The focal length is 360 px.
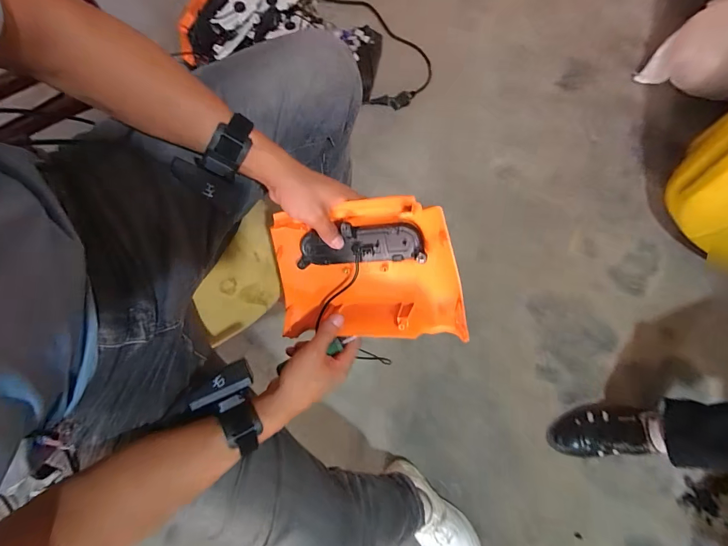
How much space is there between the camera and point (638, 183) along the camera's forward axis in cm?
98.7

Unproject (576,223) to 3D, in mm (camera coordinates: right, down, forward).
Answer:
(562, -132, 938)

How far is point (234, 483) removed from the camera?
41.3 cm

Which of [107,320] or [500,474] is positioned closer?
[107,320]

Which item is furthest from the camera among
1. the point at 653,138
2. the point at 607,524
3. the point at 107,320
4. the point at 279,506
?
the point at 653,138

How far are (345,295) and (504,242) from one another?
0.60 m

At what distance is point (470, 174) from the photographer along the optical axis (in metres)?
0.98

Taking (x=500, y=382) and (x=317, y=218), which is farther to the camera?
(x=500, y=382)

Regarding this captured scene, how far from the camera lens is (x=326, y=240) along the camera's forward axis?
426 millimetres

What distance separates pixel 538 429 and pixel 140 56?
3.193 feet

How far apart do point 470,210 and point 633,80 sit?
0.65 meters

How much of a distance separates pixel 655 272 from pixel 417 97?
794mm

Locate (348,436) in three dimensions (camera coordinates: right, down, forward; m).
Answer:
(-0.035, 0.381, 0.826)

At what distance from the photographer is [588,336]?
88.2cm

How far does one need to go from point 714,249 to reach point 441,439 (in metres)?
0.80

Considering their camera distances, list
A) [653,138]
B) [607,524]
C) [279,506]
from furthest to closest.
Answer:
[653,138], [607,524], [279,506]

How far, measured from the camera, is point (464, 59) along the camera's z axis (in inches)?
42.00

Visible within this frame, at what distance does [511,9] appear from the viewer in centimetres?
108.2

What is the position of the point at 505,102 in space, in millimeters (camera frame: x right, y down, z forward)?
(415, -499, 1041)

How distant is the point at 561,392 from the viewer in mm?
844

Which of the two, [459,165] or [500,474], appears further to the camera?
[459,165]

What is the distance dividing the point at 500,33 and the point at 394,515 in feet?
4.19

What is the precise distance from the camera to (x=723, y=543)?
75.5 centimetres
